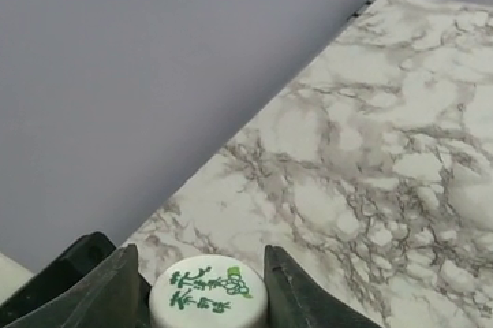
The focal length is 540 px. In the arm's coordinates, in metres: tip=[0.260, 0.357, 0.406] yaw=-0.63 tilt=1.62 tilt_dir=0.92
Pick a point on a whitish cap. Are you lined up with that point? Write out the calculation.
Whitish cap: at (209, 299)
Going straight down, the gripper lands: below the image
Offset right in the image ~ 0.007 m
Offset up in the image ~ -0.017 m, after correcting for the viewing angle (in raw pixels, the point is above the landing spot)
Image right, in the arm's axes = (cos(yaw), sin(yaw)) = (cos(-0.63), sin(-0.63)) = (0.808, -0.589)
Image up, in the arm's axes = (-sin(yaw), cos(yaw)) = (0.589, 0.808)
Move = offset right * image right + offset up * image up = 0.007 * (0.808, -0.589) + (-0.017) * (0.589, 0.808) = (-0.004, -0.018) m
Target = tip + move = (0.260, 0.357) + (-0.004, -0.018) = (0.256, 0.339) m
Distance to move = sqrt((-0.004)**2 + (-0.018)**2) = 0.018 m
Lined up (within 0.02 m)? 0.018 < 0.02, so yes
